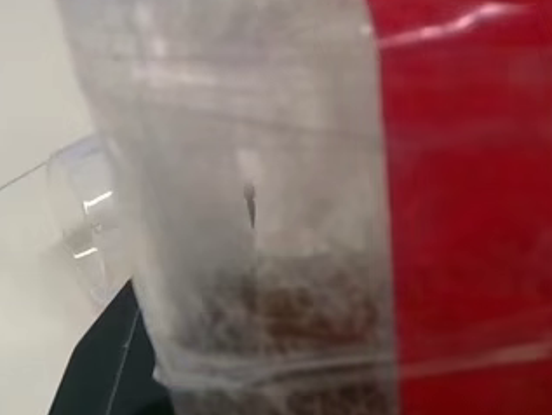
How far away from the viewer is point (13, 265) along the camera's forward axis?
0.968 feet

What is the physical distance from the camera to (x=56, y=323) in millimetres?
272

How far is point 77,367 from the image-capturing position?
0.229 feet

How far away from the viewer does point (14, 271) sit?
29.2 cm

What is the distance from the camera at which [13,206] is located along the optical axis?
1.067ft
